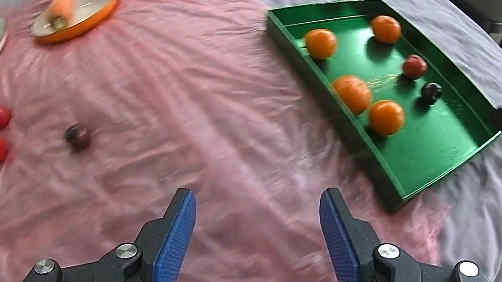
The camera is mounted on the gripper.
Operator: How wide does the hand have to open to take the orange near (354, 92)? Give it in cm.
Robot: 4.2 cm
